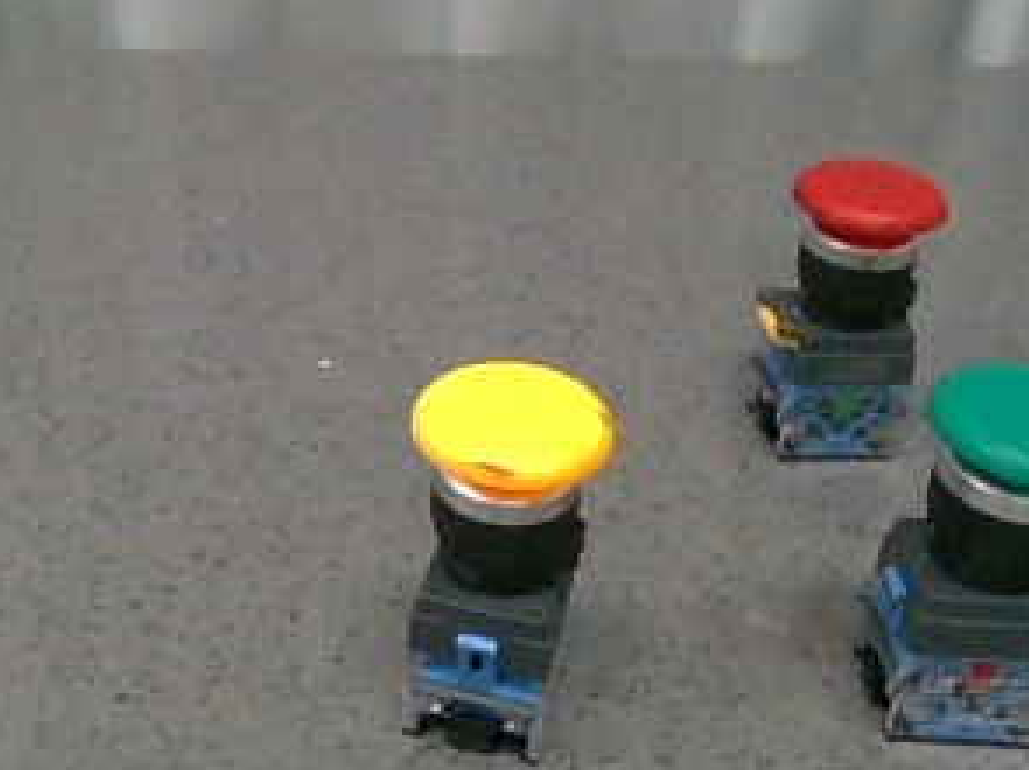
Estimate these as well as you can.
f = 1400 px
A grasp on the red button at pixel (866, 204) requires a jaw opening of about 4cm.
Of the green button at pixel (1023, 425) and the red button at pixel (866, 204), the one in front from the camera's view is the green button.
The estimated width of the yellow cap is 4cm.
